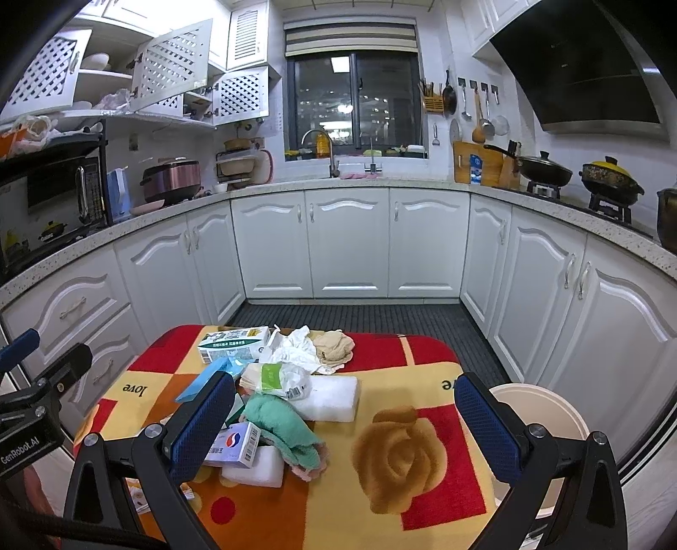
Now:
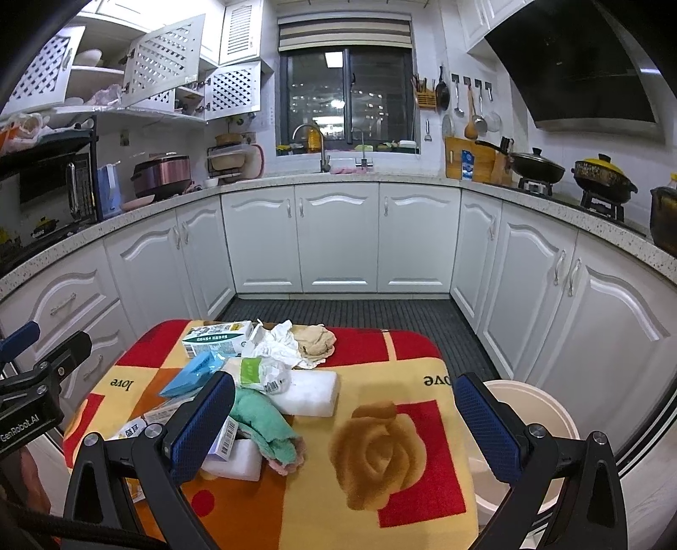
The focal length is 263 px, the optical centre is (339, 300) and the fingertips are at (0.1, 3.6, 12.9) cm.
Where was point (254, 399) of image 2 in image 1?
[275, 405]
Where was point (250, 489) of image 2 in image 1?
[273, 495]
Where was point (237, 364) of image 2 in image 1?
[257, 370]
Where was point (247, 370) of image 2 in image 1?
[268, 376]
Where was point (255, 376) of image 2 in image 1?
[277, 382]
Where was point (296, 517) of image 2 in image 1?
[319, 522]
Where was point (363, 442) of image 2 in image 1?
[385, 447]
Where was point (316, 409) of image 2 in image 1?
[338, 414]
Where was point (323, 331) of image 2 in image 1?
[342, 337]
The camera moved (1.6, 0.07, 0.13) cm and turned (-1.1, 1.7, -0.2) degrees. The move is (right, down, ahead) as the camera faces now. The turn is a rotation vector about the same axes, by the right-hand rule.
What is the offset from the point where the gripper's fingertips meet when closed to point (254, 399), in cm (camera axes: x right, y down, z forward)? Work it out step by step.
Match in image 1: (275, 405)
Lens distortion: too large to triangulate
Estimated depth ~ 25.9 cm
Right of the camera ~ -9.3 cm
Down from the camera ~ 10.7 cm
Offset = (right, down, depth) - fingertips = (-9.3, 10.7, 25.9) - (0.1, 3.6, 12.9) = (-9.4, 7.1, 13.0) cm
Between the fingers? no
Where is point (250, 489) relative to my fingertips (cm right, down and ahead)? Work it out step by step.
Match in image 1: (273, 495)
Lens distortion: too large to triangulate
Estimated depth ~ 20.0 cm
Right of the camera ~ -8.9 cm
Down from the camera ~ 18.9 cm
Offset = (right, down, depth) - fingertips = (-8.9, 18.9, 20.0) - (0.1, 3.6, 12.9) = (-9.0, 15.3, 7.1) cm
Between the fingers? no
